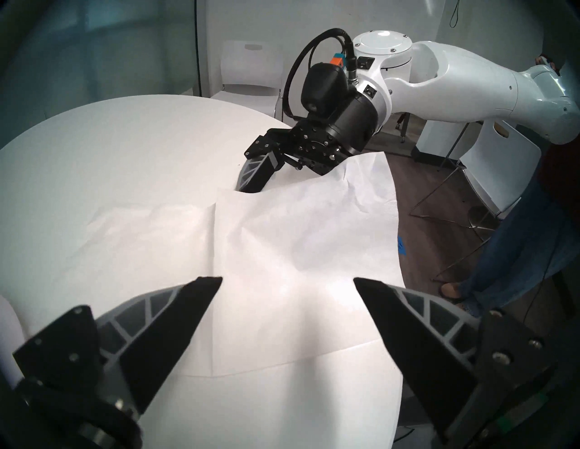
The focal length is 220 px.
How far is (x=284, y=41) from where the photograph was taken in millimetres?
1477

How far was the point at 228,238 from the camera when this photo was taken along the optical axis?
211 mm

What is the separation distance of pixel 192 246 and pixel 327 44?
1.957 metres

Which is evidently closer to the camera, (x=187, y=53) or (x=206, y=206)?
(x=206, y=206)

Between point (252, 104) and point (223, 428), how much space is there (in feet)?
5.246

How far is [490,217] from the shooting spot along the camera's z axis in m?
1.559

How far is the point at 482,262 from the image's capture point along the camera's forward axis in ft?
2.727

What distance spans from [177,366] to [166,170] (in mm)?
243

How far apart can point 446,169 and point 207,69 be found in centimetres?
238.1

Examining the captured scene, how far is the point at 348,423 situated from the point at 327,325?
0.223 ft

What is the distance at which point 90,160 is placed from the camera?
28.8 centimetres

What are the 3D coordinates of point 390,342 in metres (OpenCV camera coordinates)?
(0.040, 0.047, 0.082)

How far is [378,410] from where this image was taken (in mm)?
127

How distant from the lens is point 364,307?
18.0 cm

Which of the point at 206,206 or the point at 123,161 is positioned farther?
the point at 123,161

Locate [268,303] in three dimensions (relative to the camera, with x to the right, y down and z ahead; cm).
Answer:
(-1.6, 6.4, 17.5)

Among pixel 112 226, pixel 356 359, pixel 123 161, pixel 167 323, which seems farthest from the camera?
pixel 123 161

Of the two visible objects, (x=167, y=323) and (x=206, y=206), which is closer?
(x=167, y=323)

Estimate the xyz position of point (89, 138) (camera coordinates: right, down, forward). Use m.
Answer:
(-0.366, -0.156, 0.337)

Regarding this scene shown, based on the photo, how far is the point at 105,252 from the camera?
186 millimetres

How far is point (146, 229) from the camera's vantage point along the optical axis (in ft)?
0.693

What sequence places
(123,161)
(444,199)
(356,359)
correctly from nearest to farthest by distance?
(356,359), (123,161), (444,199)

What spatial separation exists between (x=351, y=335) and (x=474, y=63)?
342 mm
